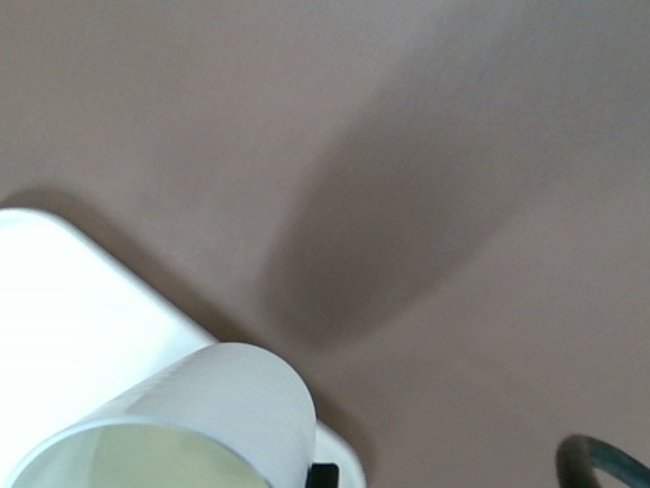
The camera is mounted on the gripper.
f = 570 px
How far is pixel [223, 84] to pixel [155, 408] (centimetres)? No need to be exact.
15 cm
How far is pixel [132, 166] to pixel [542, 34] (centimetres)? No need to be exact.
17 cm
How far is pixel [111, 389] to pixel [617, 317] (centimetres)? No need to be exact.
24 cm
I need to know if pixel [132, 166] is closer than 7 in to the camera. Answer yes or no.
no
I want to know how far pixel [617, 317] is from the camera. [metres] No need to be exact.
0.25 m
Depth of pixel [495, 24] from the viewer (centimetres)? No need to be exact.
22 cm
